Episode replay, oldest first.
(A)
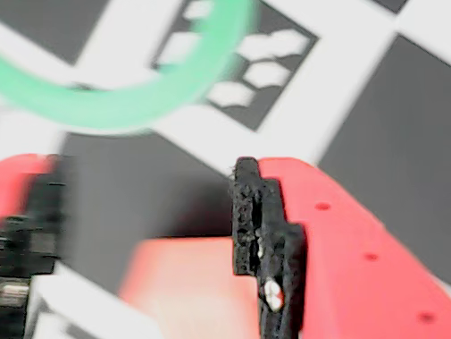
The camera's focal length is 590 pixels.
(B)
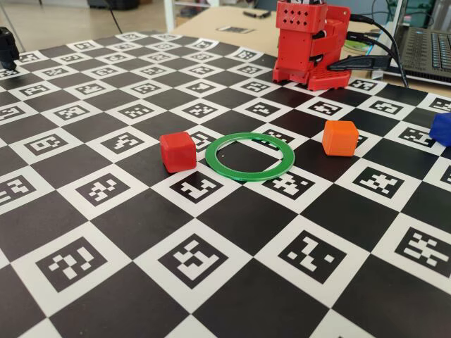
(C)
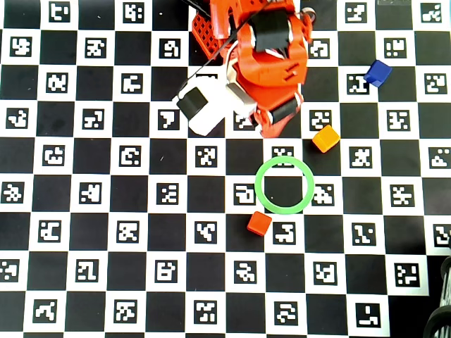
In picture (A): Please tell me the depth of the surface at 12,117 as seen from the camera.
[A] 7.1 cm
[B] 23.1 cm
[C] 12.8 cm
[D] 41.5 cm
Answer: B
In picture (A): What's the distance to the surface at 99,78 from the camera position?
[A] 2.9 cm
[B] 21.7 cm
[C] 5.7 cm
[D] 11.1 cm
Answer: B
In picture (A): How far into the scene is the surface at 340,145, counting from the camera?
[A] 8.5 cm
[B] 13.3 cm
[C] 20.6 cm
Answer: C
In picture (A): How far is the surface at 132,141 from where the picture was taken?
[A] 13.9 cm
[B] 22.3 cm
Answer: B
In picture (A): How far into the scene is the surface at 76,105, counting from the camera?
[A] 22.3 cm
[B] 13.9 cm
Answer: A
